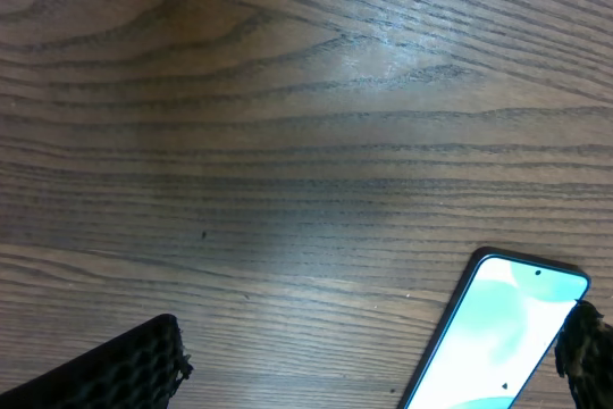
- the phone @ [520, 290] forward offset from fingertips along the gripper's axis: 9.7 cm.
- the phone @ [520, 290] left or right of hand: Right.
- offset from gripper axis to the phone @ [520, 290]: Right by 9.2 cm, down by 6.4 cm.
